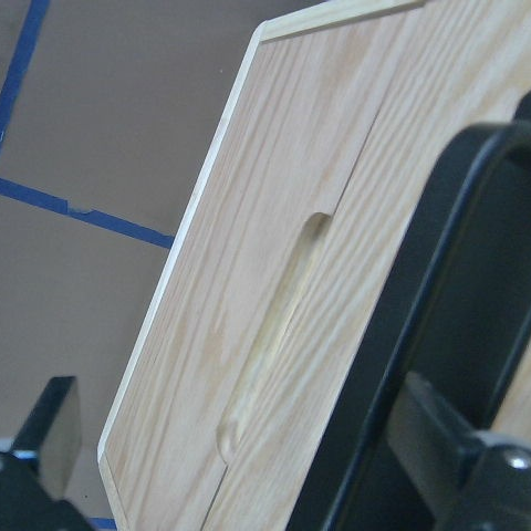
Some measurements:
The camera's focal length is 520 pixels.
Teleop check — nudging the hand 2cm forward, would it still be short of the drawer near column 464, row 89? Yep
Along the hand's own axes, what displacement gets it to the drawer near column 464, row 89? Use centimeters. It's 7.9cm to the right, 9.3cm up and 3.9cm forward.
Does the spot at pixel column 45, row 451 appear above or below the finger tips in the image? In the image, the spot at pixel column 45, row 451 is below the finger tips.
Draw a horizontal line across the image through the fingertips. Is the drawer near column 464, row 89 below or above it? In the image, the drawer near column 464, row 89 is above the fingertips.
